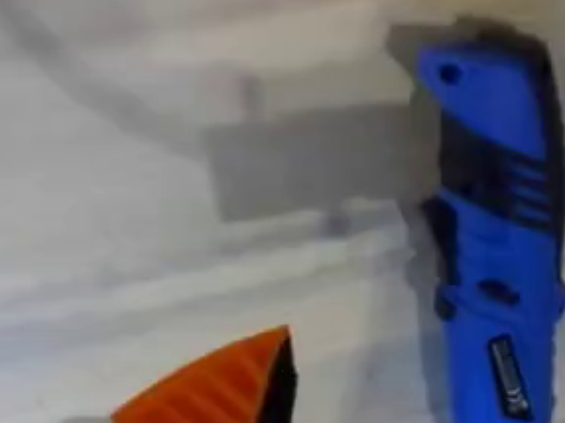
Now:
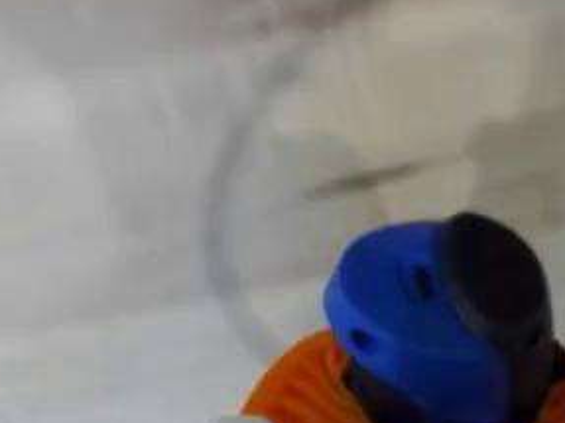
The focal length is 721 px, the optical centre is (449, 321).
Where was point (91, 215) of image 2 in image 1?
out of view
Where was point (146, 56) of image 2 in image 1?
out of view
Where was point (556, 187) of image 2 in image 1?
out of view
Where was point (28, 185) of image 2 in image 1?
out of view
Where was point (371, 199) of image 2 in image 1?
out of view
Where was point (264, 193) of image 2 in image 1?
out of view
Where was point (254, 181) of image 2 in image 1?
out of view
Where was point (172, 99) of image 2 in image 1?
out of view
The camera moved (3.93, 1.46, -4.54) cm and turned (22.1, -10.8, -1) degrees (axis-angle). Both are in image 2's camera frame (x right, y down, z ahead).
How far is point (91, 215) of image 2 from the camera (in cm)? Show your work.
Same point in image 1: out of view, so can't triangulate
Depth by eye ≈ 29.1 cm
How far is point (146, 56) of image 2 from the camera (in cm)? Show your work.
Same point in image 1: out of view, so can't triangulate
Depth by eye ≈ 27.3 cm
